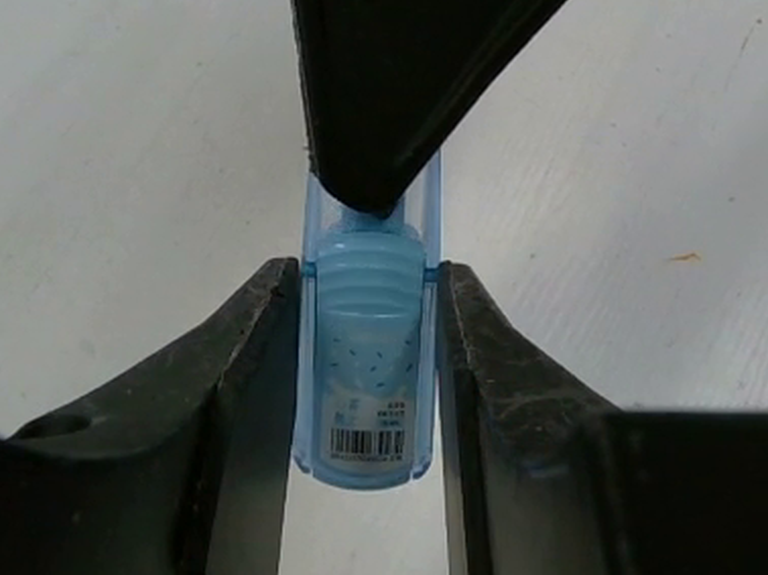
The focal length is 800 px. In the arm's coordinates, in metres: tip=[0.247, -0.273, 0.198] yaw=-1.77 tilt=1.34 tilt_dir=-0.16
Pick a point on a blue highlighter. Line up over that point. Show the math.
Blue highlighter: pixel (362, 437)
Where the gripper would land: (370, 282)
Error right in the picture ≈ -0.001 m
Error up in the picture ≈ -0.028 m
Picture right, in the arm's axes = (cos(yaw), sin(yaw)) = (cos(-1.77), sin(-1.77)) = (-0.198, -0.980)
Picture up, in the arm's axes = (-sin(yaw), cos(yaw)) = (0.980, -0.198)
Move = error right × picture right + error up × picture up = -0.001 × (-0.198, -0.980) + (-0.028) × (0.980, -0.198) = (-0.027, 0.007) m
Target = tip + move = (0.247, -0.273) + (-0.027, 0.007) = (0.220, -0.266) m
Length of the move = √((-0.027)² + 0.007²) = 0.028 m
Lined up before the move (within 0.02 m)? 0.028 ≥ 0.02, so no
